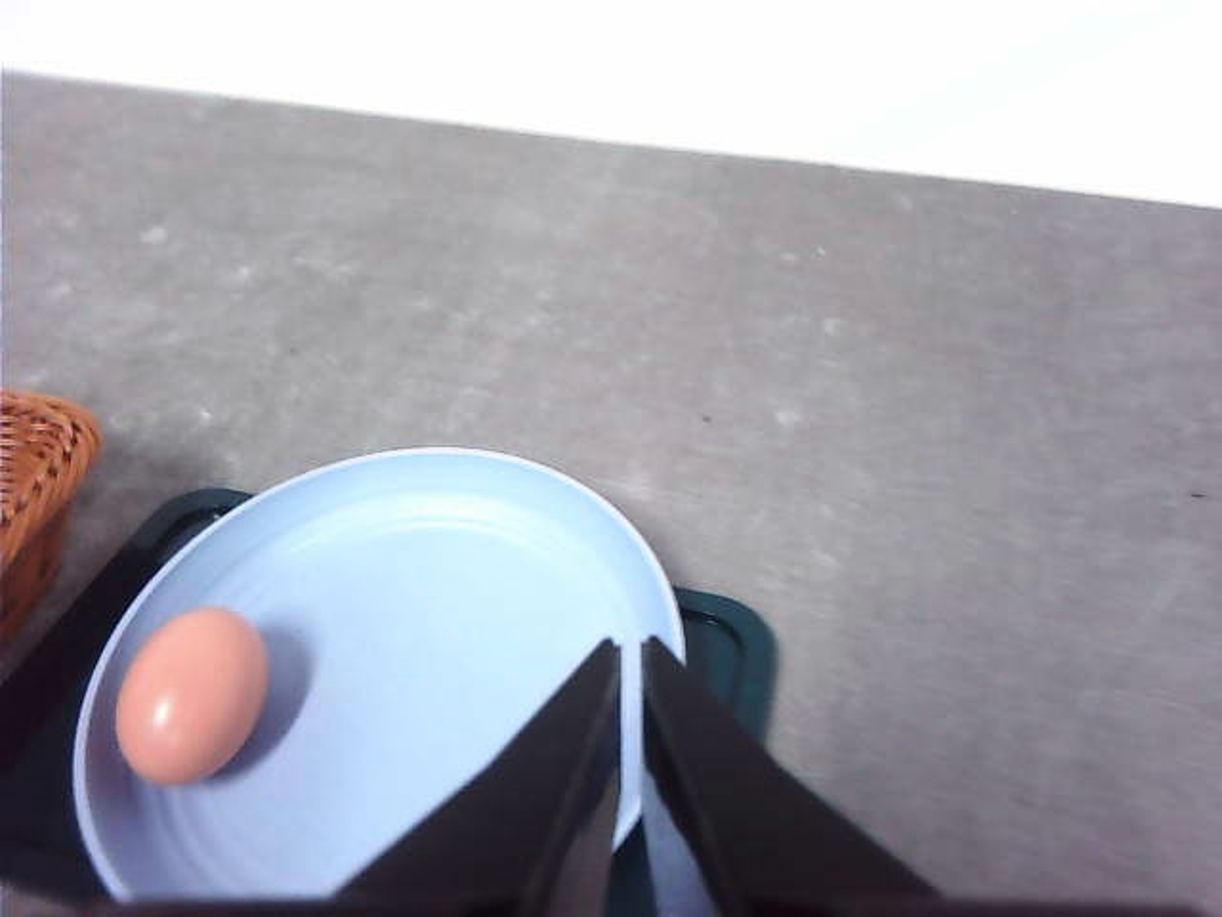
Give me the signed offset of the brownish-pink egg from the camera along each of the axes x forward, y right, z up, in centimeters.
[27.2, -13.6, -7.4]
